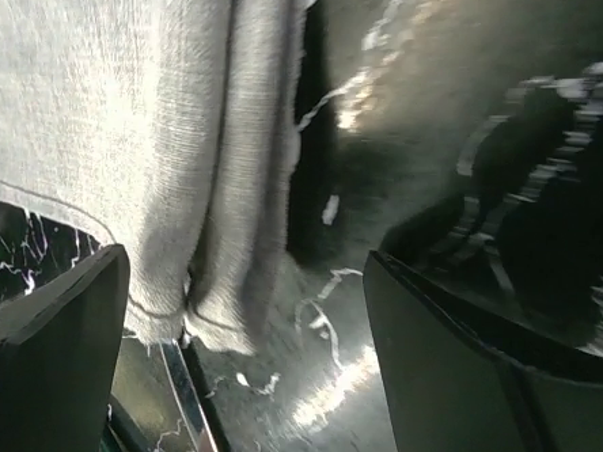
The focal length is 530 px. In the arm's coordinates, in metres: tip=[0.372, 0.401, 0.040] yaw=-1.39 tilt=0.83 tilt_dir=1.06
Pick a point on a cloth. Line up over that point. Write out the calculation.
Cloth: pixel (113, 3)
Where the gripper would land: (287, 234)
Gap right in the picture: about -0.077 m
Gap up in the picture: about 0.066 m
Picture right, in the arm's axes = (cos(yaw), sin(yaw)) = (cos(-1.39), sin(-1.39)) = (0.180, -0.984)
Picture up, in the arm's axes = (-sin(yaw), cos(yaw)) = (0.984, 0.180)
Move = gap right * picture right + gap up * picture up = -0.077 * (0.180, -0.984) + 0.066 * (0.984, 0.180) = (0.051, 0.088) m
New position = tip + move = (0.372, 0.401) + (0.051, 0.088) = (0.423, 0.489) m
Distance to move = sqrt(0.051^2 + 0.088^2) = 0.102 m
Already lined up (within 0.02 m)? 0.102 >= 0.02, so no
